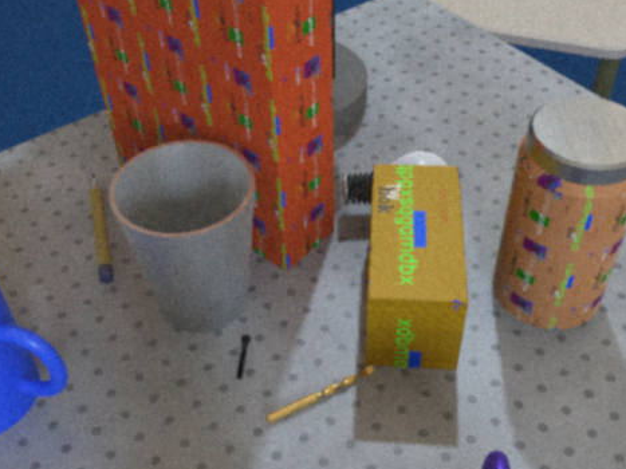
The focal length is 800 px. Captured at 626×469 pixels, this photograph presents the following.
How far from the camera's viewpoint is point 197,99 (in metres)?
0.524

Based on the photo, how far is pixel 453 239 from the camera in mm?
498

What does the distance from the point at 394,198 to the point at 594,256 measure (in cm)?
12.9

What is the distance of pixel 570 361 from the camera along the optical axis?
1.686 ft

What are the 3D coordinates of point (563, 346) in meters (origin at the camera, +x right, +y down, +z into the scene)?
(0.164, 0.073, 0.522)

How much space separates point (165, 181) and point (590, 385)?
303 millimetres

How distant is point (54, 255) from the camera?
0.595m

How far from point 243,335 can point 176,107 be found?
16.3cm

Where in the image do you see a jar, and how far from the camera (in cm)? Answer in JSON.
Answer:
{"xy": [569, 209], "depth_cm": 45.2}

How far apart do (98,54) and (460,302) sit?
319 millimetres

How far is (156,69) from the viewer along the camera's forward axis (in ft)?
1.765

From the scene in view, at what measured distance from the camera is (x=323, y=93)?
507 mm

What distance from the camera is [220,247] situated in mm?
474

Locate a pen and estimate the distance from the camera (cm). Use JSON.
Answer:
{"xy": [101, 233], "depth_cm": 59.5}

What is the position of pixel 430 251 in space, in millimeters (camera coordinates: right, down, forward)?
(73, 10, 492)

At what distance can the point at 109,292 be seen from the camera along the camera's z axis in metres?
0.566
